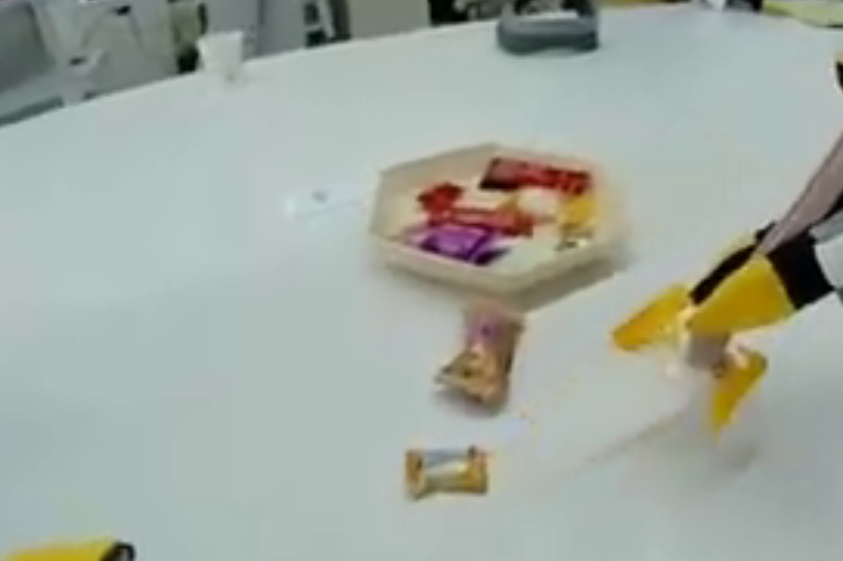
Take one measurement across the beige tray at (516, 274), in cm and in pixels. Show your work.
Physical size ≈ 20.5 cm
Edges: (376, 199), (620, 240)
Size in pixels = √((620 − 376)² + (240 − 199)²) = 247 px
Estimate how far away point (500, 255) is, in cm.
47.1
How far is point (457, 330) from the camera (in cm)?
42.7
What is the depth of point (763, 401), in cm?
36.0
